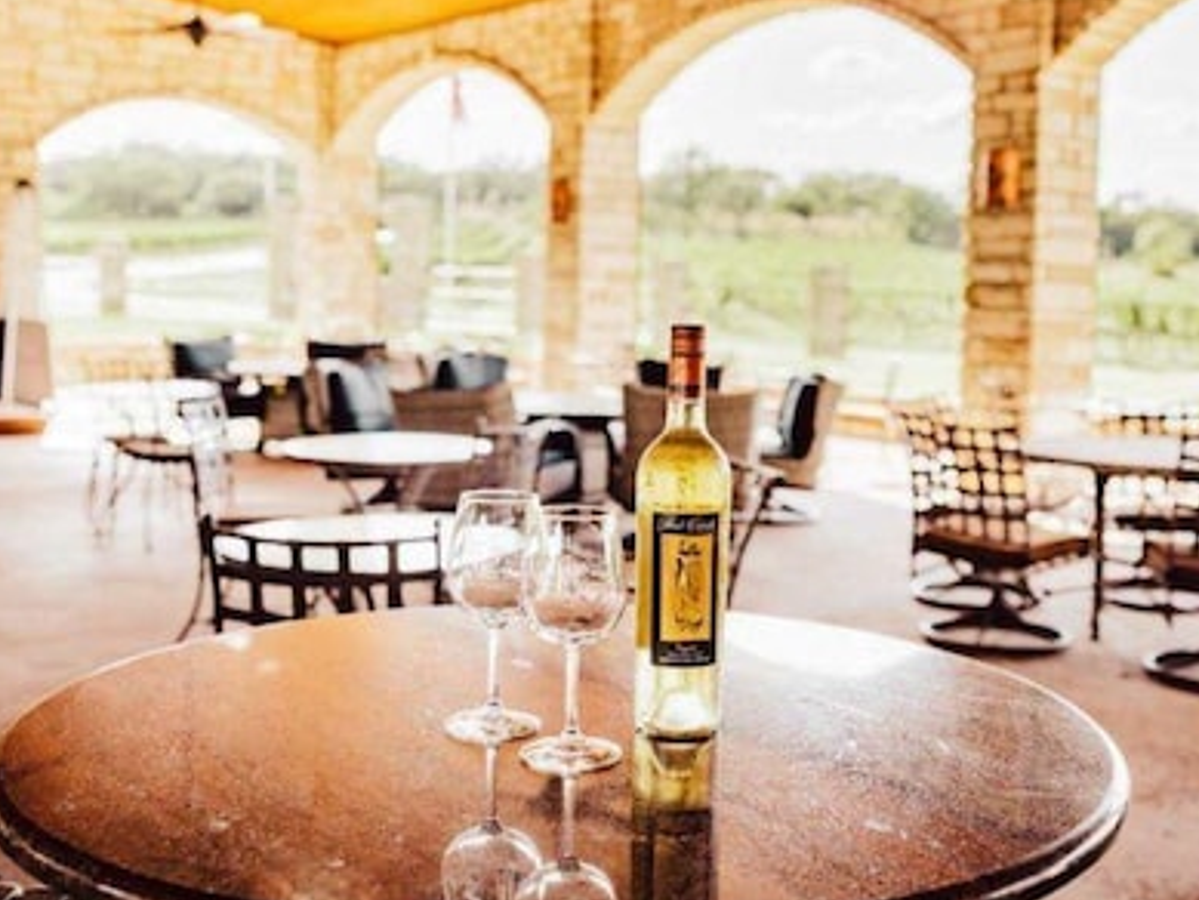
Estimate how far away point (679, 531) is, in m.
1.298
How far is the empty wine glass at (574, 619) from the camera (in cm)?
125.7
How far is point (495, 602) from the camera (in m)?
1.296
